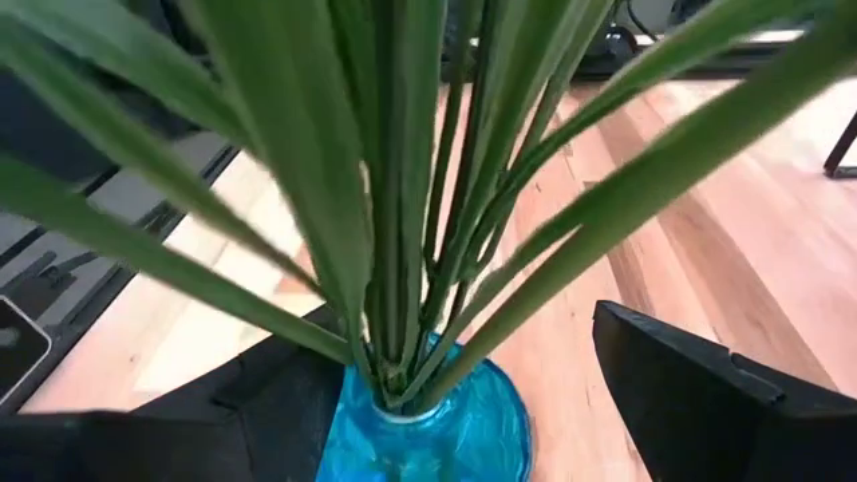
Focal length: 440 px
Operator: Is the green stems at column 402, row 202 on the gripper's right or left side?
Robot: left
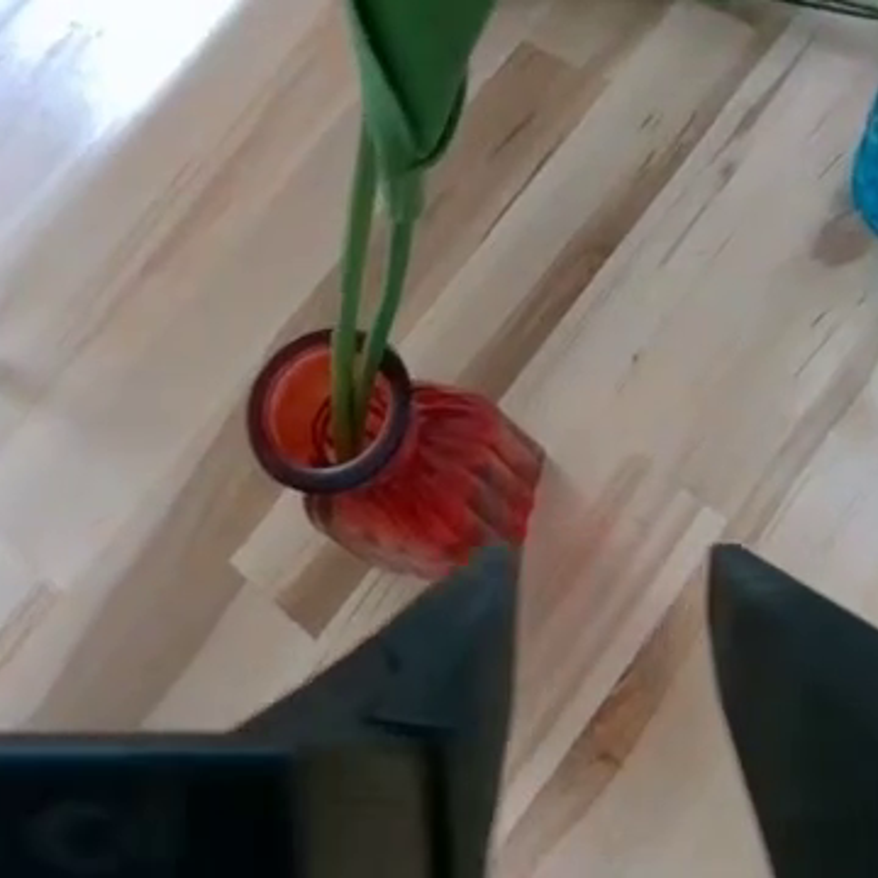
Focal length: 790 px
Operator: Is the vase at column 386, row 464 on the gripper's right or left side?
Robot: left
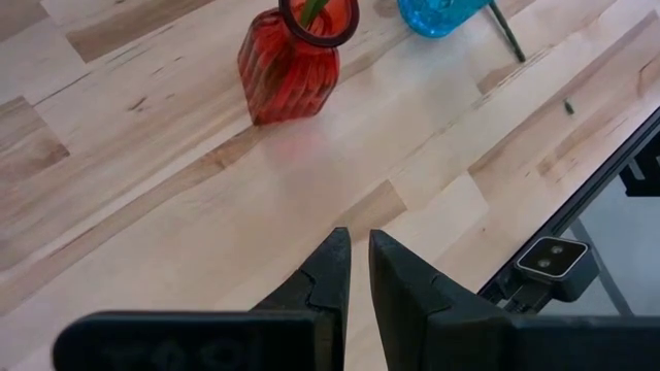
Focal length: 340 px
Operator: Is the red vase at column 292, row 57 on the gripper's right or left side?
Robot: left
